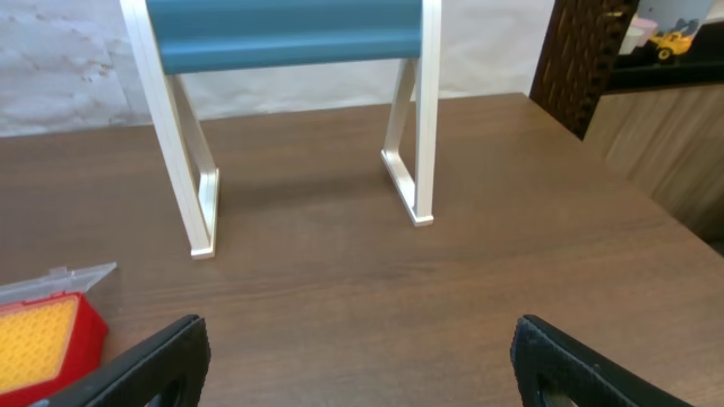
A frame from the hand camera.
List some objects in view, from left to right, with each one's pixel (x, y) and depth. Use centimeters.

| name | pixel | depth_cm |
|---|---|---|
| red and yellow box | [46, 345] | 30.9 |
| clear plastic lid | [59, 280] | 41.8 |

